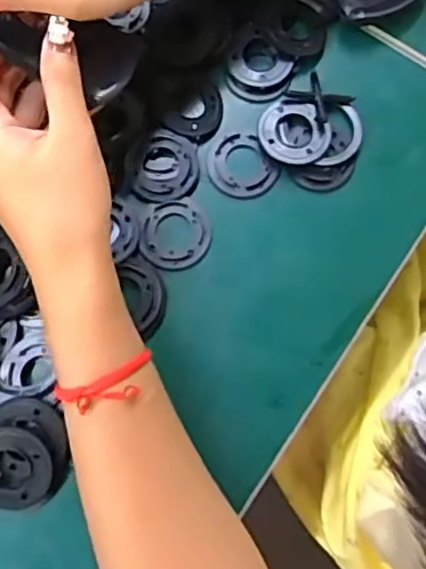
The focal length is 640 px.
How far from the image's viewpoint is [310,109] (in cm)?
39.0

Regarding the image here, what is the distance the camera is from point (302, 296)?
0.391 meters

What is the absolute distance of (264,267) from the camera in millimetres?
391

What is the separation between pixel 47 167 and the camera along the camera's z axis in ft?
0.957

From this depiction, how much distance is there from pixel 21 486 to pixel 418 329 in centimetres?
32.6

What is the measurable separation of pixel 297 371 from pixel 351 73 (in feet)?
0.623

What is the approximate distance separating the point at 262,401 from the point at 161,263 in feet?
0.314

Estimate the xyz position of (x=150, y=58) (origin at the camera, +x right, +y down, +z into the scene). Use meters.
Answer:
(-0.039, -0.139, 0.378)

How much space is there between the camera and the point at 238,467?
37.3 centimetres

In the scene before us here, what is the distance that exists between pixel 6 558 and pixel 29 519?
2.2 centimetres

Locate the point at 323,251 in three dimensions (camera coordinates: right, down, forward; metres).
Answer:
(0.066, -0.022, 0.393)

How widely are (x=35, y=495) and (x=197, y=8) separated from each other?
0.295 metres

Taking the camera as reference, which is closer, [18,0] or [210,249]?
[18,0]

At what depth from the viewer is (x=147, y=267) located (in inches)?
14.98

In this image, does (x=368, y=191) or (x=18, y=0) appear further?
(x=368, y=191)

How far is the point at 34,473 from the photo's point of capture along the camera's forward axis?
0.367m

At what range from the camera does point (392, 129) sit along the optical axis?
1.326 ft

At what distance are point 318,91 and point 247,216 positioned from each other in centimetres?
8.9

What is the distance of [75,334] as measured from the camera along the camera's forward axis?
29.9 centimetres

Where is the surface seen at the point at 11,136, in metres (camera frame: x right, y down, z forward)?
(-0.094, -0.069, 0.289)

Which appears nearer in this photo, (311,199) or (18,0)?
(18,0)
